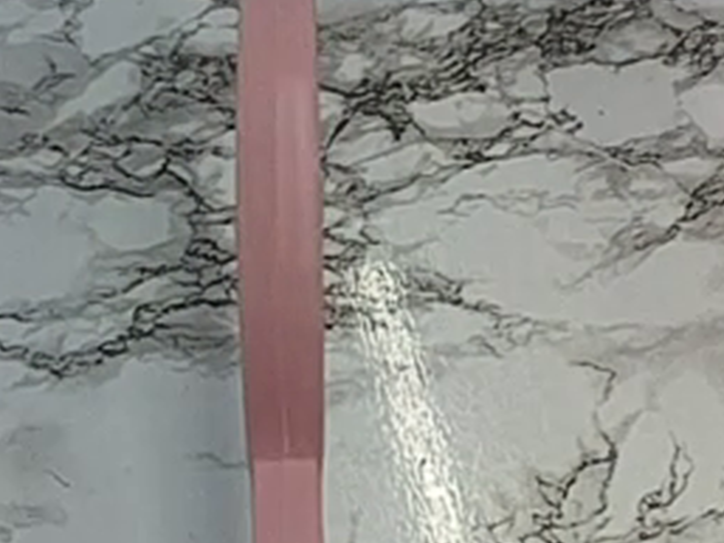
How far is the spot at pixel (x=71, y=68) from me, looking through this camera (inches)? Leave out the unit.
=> 14.8
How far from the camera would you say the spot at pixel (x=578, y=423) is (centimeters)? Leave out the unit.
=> 32.1
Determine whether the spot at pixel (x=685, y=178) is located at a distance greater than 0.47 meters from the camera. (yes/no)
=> No
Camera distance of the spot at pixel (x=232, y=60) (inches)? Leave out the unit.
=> 15.0
